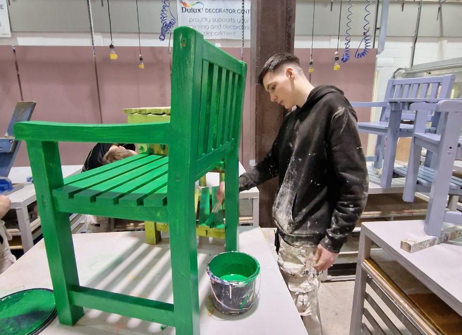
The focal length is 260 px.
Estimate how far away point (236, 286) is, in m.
0.759
